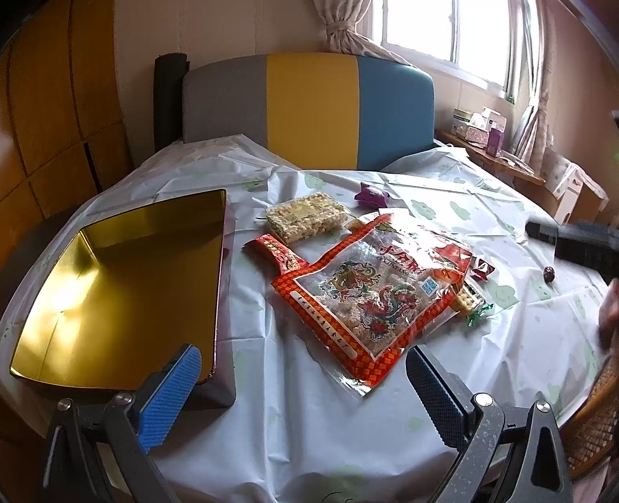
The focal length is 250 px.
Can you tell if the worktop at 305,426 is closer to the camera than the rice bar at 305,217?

Yes

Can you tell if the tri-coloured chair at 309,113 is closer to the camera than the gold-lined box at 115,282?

No

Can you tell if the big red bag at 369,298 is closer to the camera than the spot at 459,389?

No

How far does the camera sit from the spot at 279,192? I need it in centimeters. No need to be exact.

Looks like 41 cm.

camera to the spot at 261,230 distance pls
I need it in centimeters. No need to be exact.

Roughly 33 cm.

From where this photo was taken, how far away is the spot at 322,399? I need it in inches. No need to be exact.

The camera is 7 in from the spot at 322,399.

